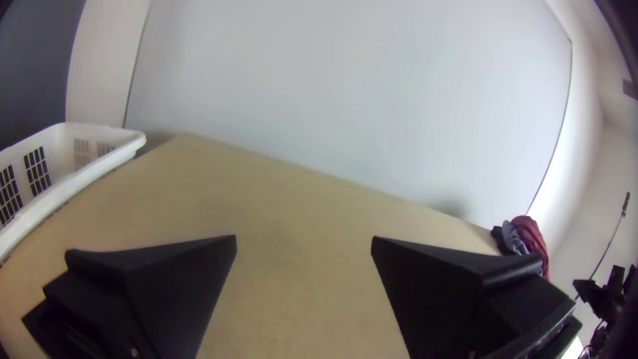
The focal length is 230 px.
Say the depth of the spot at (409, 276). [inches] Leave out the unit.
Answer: 2.9
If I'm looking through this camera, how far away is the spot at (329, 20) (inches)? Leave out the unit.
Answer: 20.1
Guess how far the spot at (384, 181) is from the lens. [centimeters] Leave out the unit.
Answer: 72.4
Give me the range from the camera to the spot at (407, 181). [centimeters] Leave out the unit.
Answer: 72.2
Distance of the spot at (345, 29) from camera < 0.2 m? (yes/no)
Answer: No.
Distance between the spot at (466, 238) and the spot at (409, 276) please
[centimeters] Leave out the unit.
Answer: 54.1
